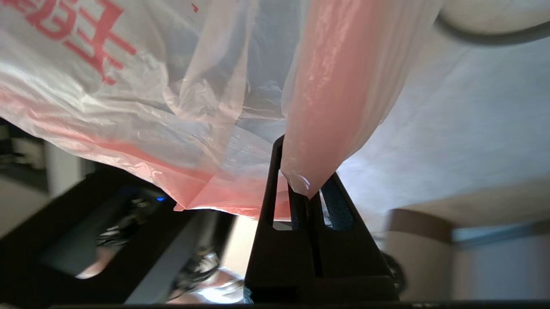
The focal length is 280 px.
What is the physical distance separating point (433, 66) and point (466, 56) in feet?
0.192

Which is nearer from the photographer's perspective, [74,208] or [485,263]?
[74,208]

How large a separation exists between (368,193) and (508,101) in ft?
2.080

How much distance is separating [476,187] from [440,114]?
1.144 ft

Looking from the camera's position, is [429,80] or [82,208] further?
[429,80]

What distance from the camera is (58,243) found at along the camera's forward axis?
324 millimetres

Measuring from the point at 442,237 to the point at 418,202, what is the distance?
170 mm

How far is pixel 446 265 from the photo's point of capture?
1.027 m

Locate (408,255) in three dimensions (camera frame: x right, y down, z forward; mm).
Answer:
(492, 377, 1025)

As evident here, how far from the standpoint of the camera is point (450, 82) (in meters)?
0.582

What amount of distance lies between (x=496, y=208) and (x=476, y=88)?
54.0cm

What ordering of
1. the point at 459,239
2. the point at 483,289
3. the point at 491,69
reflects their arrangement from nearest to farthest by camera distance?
the point at 491,69 → the point at 483,289 → the point at 459,239

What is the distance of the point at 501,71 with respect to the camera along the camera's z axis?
524 millimetres

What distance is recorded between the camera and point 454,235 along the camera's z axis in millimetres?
1090

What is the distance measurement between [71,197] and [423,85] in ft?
2.251

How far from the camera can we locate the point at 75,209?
0.363 metres

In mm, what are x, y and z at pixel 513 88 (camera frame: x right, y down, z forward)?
(469, -133, 542)

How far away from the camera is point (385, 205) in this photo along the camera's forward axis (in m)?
1.164

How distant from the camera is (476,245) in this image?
1043 mm

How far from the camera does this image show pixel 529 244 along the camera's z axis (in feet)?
2.804

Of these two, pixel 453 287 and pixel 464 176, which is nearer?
pixel 464 176

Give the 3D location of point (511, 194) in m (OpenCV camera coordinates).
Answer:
(0.691, 0.115, 0.805)

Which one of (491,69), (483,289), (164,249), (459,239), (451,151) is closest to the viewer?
(164,249)
